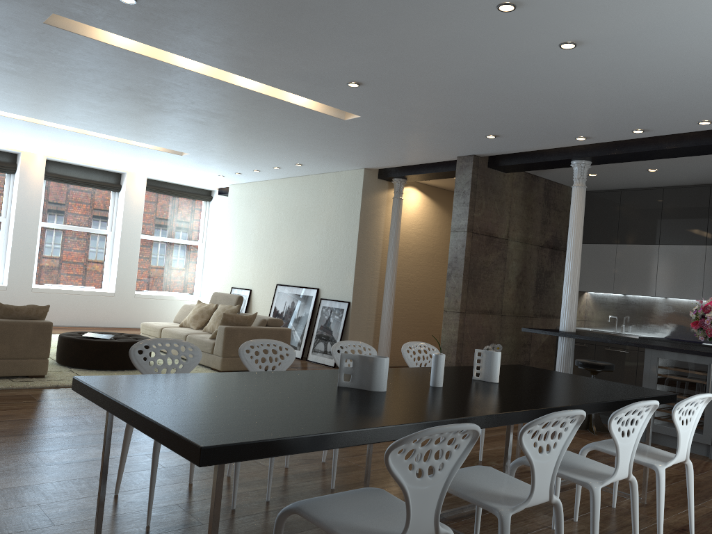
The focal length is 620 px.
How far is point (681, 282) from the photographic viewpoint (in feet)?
27.1

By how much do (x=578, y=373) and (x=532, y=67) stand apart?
17.9 feet

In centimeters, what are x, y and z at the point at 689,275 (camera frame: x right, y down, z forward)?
(443, 12, 819)

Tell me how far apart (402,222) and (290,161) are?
2.00 meters

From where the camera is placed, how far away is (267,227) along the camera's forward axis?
36.4 feet

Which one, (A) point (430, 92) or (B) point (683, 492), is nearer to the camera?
(B) point (683, 492)

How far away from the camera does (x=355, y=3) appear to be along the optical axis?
3.87 meters

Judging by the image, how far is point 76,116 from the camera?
7.61 metres

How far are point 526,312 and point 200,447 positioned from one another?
288 inches

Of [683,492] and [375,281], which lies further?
[375,281]

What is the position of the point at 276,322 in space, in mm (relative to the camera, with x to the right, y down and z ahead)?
(-1066, 740, 8258)

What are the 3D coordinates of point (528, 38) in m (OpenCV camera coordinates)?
(1.16, -1.53, 4.14)

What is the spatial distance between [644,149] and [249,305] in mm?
7234

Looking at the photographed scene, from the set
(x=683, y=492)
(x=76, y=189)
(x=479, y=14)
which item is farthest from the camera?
(x=76, y=189)

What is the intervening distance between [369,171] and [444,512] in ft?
21.3

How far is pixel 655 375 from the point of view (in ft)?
19.2

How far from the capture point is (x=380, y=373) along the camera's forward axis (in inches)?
119

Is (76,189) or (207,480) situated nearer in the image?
(207,480)

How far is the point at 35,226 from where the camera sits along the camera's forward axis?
35.6ft

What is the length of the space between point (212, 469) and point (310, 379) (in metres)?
1.18

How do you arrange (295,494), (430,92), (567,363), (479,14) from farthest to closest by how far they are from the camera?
1. (567,363)
2. (430,92)
3. (479,14)
4. (295,494)

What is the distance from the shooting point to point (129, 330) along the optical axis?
456 inches

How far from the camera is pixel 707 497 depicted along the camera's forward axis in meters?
4.28
